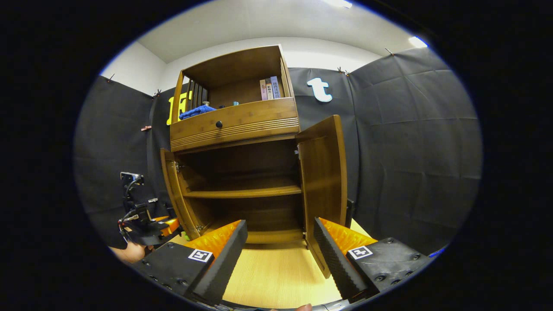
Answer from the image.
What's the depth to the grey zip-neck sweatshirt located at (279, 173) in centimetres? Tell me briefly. I don't see a grey zip-neck sweatshirt.
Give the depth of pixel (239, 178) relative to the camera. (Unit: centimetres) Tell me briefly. 85.7cm.
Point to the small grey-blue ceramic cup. This photo doesn't show any small grey-blue ceramic cup.
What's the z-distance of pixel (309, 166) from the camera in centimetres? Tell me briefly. Its depth is about 37.9cm.
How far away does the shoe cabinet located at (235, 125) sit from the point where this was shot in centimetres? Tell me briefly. Roughly 46.9cm.
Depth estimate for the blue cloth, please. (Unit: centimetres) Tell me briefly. About 51.4cm from the camera.
